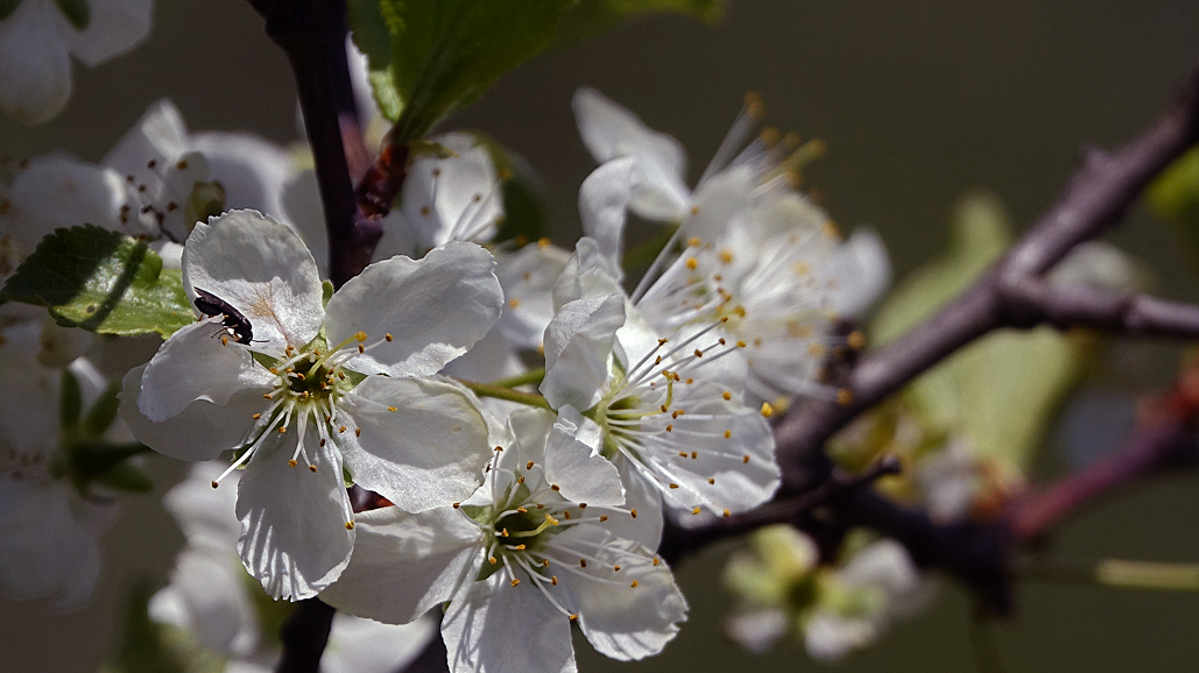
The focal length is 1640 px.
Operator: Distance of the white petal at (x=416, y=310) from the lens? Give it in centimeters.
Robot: around 10.0 centimeters
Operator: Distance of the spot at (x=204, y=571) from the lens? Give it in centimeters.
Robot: around 14.0 centimeters
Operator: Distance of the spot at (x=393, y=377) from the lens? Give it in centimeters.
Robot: around 10.0 centimeters
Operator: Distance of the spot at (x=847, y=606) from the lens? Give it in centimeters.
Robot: around 16.5 centimeters
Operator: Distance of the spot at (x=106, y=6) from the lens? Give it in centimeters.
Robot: around 11.8 centimeters
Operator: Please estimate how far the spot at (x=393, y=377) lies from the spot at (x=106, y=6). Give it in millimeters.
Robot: around 40 millimeters
